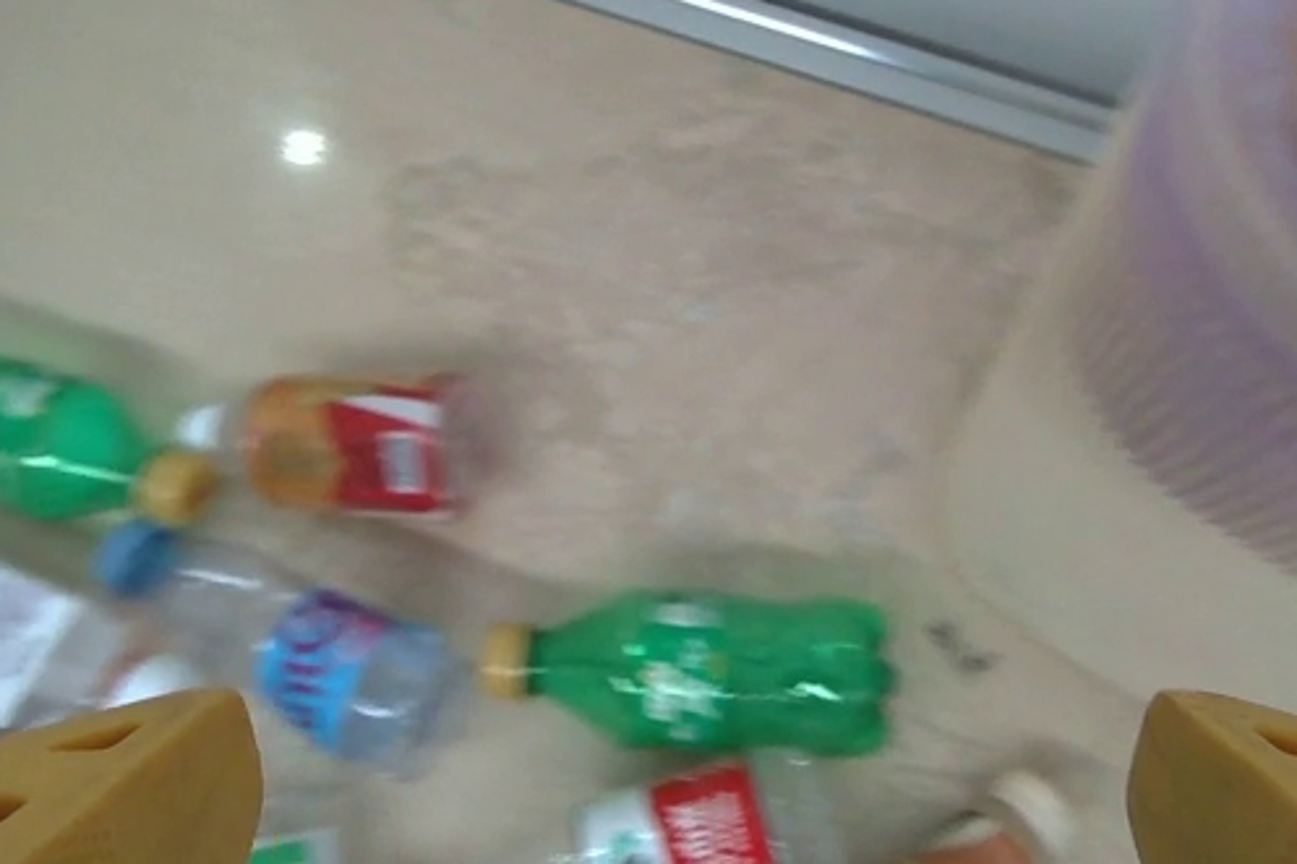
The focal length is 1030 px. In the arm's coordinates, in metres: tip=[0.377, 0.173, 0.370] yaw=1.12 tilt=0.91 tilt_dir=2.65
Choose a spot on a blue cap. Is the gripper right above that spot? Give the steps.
Blue cap: pixel (137, 554)
Spot straight below the gripper: (650, 821)
Error right in the image ~ -0.212 m
Error up in the image ~ 0.098 m
Image right, in the arm's axes = (cos(yaw), sin(yaw)) = (cos(1.12), sin(1.12)) = (0.436, 0.900)
Image up, in the arm's axes = (-sin(yaw), cos(yaw)) = (-0.900, 0.436)
Move = error right * image right + error up * image up = -0.212 * (0.436, 0.900) + 0.098 * (-0.900, 0.436) = (-0.181, -0.148) m
Target = tip + move = (0.377, 0.173) + (-0.181, -0.148) = (0.196, 0.025) m
Distance to move = sqrt((-0.181)**2 + (-0.148)**2) = 0.234 m
Lined up (within 0.02 m)? 0.234 >= 0.02, so no
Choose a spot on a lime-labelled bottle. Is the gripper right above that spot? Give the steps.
Lime-labelled bottle: pixel (705, 672)
Spot straight below the gripper: (650, 821)
Error right in the image ~ 0.020 m
Error up in the image ~ 0.051 m
Image right, in the arm's axes = (cos(yaw), sin(yaw)) = (cos(1.12), sin(1.12)) = (0.436, 0.900)
Image up, in the arm's axes = (-sin(yaw), cos(yaw)) = (-0.900, 0.436)
Move = error right * image right + error up * image up = 0.020 * (0.436, 0.900) + 0.051 * (-0.900, 0.436) = (-0.037, 0.040) m
Target = tip + move = (0.377, 0.173) + (-0.037, 0.040) = (0.340, 0.213) m
Distance to move = sqrt((-0.037)**2 + 0.040**2) = 0.054 m
Lined up (within 0.02 m)? 0.054 >= 0.02, so no
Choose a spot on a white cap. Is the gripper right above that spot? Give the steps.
White cap: pixel (202, 426)
Spot straight below the gripper: (650, 821)
Error right in the image ~ -0.197 m
Error up in the image ~ 0.155 m
Image right, in the arm's axes = (cos(yaw), sin(yaw)) = (cos(1.12), sin(1.12)) = (0.436, 0.900)
Image up, in the arm's axes = (-sin(yaw), cos(yaw)) = (-0.900, 0.436)
Move = error right * image right + error up * image up = -0.197 * (0.436, 0.900) + 0.155 * (-0.900, 0.436) = (-0.225, -0.110) m
Target = tip + move = (0.377, 0.173) + (-0.225, -0.110) = (0.152, 0.063) m
Distance to move = sqrt((-0.225)**2 + (-0.110)**2) = 0.250 m
Lined up (within 0.02 m)? 0.250 >= 0.02, so no
